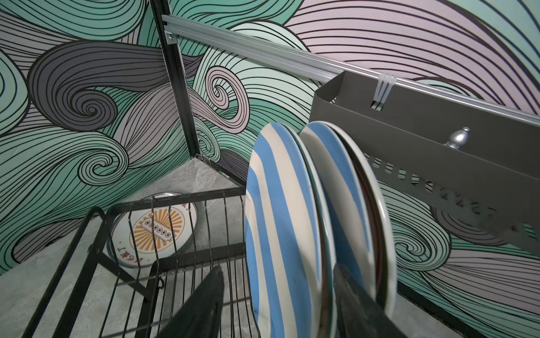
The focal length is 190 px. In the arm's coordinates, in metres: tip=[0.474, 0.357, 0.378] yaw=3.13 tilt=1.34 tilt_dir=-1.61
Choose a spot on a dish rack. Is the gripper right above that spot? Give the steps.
Dish rack: at (184, 268)
Going straight down, the gripper lands at: (262, 332)
Offset right in the picture ~ -0.165 m
Offset up in the picture ~ 0.146 m
Picture right, in the arm's axes = (cos(yaw), sin(yaw)) = (cos(3.13), sin(3.13)) = (-1.000, 0.012)
Picture up, in the arm's axes = (-sin(yaw), cos(yaw)) = (-0.012, -1.000)
Move = offset right * picture right + offset up * picture up = -0.165 * (-1.000, 0.012) + 0.146 * (-0.012, -1.000) = (0.163, -0.148) m
New position = tip + move = (0.474, 0.357) + (0.163, -0.148) = (0.637, 0.209) m
Length of the move = sqrt(0.163**2 + (-0.148)**2) = 0.220 m
Lined up (within 0.02 m)? 0.220 >= 0.02, so no
